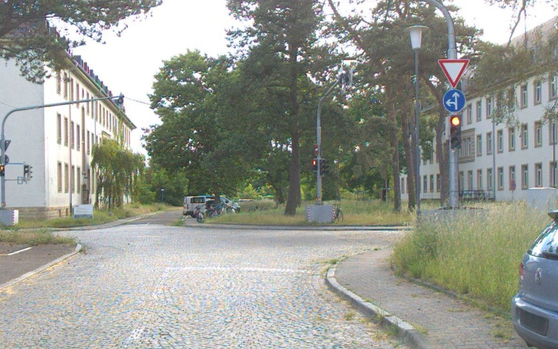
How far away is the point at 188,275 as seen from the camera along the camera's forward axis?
15518mm

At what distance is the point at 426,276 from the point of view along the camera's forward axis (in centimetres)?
1337

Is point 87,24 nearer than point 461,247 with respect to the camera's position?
No

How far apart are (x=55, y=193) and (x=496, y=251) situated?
159 feet

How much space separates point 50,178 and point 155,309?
45826mm

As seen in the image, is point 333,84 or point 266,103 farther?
point 266,103

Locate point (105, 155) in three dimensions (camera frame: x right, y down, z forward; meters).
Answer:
(-15.90, -1.65, 71.41)

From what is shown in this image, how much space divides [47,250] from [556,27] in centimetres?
1644

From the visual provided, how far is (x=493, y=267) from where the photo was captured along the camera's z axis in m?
10.6

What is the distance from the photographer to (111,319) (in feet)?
32.5

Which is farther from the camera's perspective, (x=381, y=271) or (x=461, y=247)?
(x=381, y=271)

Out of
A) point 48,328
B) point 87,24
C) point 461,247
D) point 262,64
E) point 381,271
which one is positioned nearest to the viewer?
point 48,328

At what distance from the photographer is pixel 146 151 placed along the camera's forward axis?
62351 millimetres

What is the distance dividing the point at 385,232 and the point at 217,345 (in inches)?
1030

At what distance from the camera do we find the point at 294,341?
339 inches

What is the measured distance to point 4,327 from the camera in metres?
9.47

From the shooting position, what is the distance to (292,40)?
46.1 m

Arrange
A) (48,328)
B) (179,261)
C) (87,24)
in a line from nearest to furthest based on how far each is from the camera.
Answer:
(48,328)
(179,261)
(87,24)

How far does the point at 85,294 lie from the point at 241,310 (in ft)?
10.5

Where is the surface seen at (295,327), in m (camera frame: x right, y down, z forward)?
(0.20, 1.78, 9.66)

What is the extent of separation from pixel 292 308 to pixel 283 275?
4.95 meters

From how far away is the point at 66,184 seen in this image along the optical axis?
61.3 meters

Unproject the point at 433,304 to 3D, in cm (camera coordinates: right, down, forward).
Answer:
(209, 168, 1085)
